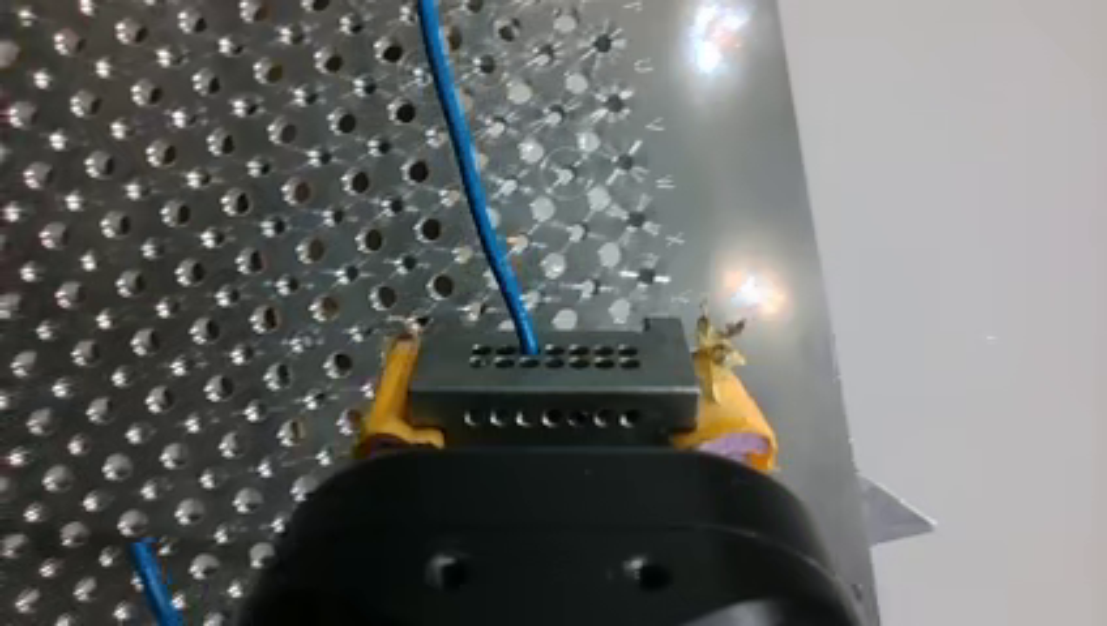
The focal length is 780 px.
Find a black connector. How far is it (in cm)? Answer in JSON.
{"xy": [549, 371], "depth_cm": 11.5}
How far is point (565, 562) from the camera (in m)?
0.073
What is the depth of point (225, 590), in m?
0.273
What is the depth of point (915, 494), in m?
0.304
